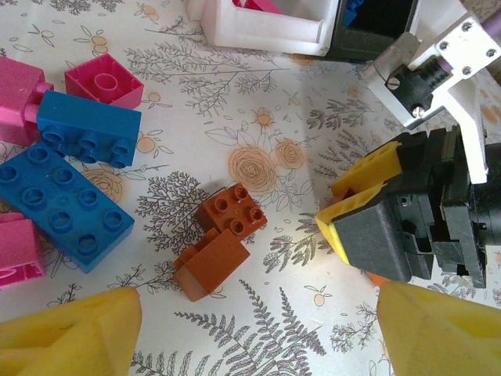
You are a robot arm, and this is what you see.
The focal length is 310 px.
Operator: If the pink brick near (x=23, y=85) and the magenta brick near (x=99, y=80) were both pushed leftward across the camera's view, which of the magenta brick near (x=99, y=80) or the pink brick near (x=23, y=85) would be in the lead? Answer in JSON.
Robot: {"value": "the pink brick"}
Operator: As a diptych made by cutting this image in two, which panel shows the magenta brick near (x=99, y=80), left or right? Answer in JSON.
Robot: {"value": "left"}
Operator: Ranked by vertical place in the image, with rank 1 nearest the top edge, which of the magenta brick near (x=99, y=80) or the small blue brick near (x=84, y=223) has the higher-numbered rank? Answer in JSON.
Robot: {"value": "the small blue brick"}
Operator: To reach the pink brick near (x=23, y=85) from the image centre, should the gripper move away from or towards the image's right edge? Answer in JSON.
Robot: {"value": "away from"}
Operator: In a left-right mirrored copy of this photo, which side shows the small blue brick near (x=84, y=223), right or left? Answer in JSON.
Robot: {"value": "right"}
